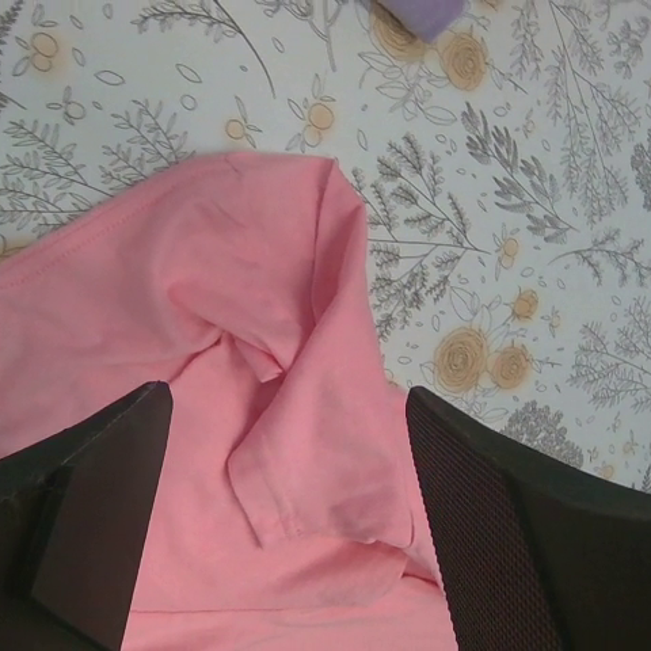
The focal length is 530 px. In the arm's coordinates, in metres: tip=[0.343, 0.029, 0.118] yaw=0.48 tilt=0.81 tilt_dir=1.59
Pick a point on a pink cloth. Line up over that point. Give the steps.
Pink cloth: at (213, 281)
Spot straight below the gripper: (200, 340)
Error right in the picture ≈ 0.006 m
Error up in the picture ≈ 0.024 m
Picture right, in the arm's axes = (cos(yaw), sin(yaw)) = (cos(0.48), sin(0.48)) = (0.887, 0.462)
Picture up, in the arm's axes = (-sin(yaw), cos(yaw)) = (-0.462, 0.887)
Move = error right * picture right + error up * picture up = 0.006 * (0.887, 0.462) + 0.024 * (-0.462, 0.887) = (-0.006, 0.024) m
New position = tip + move = (0.343, 0.029) + (-0.006, 0.024) = (0.337, 0.053) m
Length of the move = sqrt((-0.006)^2 + 0.024^2) = 0.025 m
Lined up before moving (within 0.02 m)? 0.025 >= 0.02, so no
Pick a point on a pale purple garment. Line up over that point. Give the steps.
Pale purple garment: at (422, 21)
Spot straight below the gripper: (200, 340)
Error right in the picture ≈ 0.105 m
Error up in the picture ≈ 0.141 m
Picture right, in the arm's axes = (cos(yaw), sin(yaw)) = (cos(0.48), sin(0.48)) = (0.887, 0.462)
Picture up, in the arm's axes = (-sin(yaw), cos(yaw)) = (-0.462, 0.887)
Move = error right * picture right + error up * picture up = 0.105 * (0.887, 0.462) + 0.141 * (-0.462, 0.887) = (0.028, 0.174) m
New position = tip + move = (0.343, 0.029) + (0.028, 0.174) = (0.371, 0.203) m
Length of the move = sqrt(0.028^2 + 0.174^2) = 0.176 m
Lined up before moving (within 0.02 m)? 0.176 >= 0.02, so no
